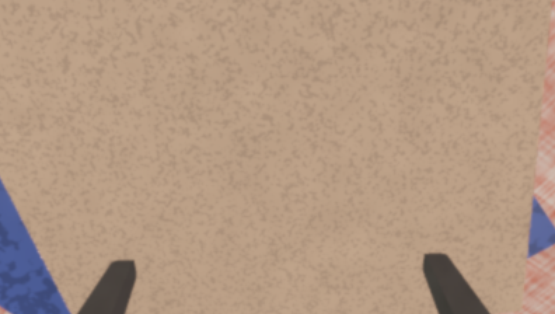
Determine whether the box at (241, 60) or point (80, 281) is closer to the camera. the box at (241, 60)
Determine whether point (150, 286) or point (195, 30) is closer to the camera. point (195, 30)
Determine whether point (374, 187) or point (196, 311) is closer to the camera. point (374, 187)
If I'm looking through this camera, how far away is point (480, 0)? 17.1 cm
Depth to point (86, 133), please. 19.3 cm
